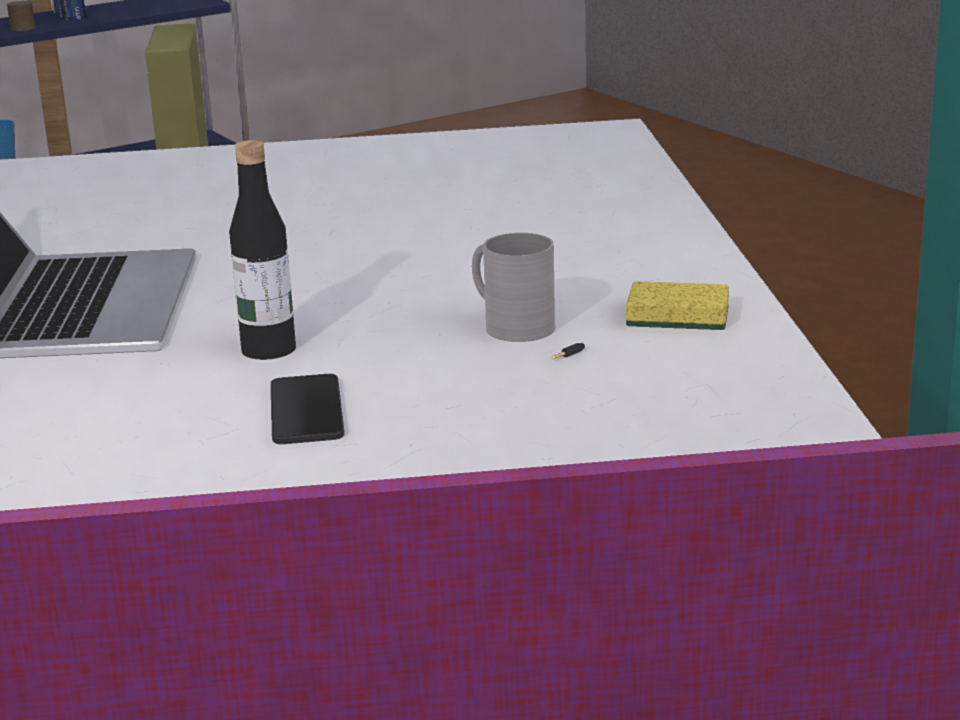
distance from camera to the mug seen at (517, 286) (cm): 175
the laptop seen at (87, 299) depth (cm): 191
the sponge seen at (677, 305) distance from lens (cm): 179
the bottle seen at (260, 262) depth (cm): 172
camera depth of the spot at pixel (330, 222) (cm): 218
